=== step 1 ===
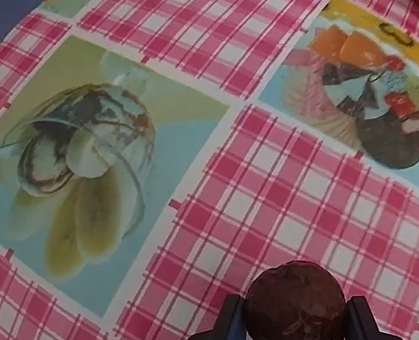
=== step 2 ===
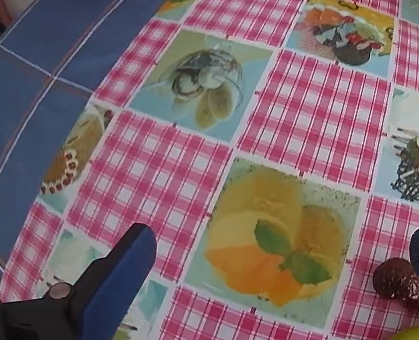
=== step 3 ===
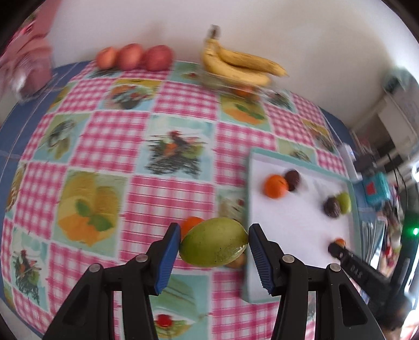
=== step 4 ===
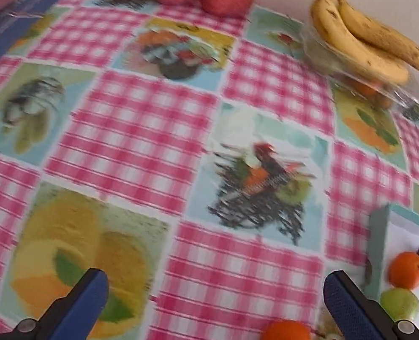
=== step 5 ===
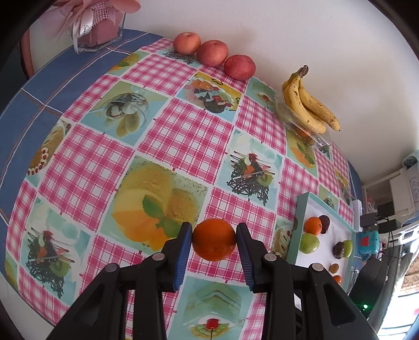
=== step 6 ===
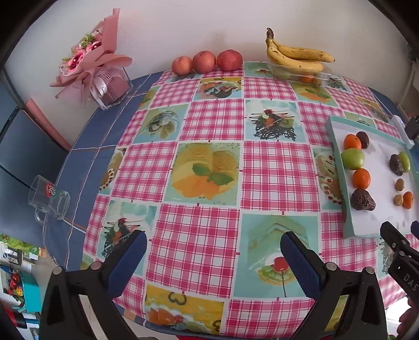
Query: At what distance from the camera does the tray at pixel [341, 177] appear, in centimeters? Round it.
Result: 19
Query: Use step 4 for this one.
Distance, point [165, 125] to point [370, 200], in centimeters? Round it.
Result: 21
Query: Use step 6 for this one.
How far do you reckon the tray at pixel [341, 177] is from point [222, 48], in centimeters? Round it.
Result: 50
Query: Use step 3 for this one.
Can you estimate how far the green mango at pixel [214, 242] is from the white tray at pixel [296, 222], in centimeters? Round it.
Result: 20
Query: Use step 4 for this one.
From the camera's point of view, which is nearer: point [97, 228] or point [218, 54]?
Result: point [97, 228]
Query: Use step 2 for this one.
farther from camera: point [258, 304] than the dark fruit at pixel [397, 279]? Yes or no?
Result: Yes
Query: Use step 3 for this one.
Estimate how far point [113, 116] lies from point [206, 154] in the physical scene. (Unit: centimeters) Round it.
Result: 19
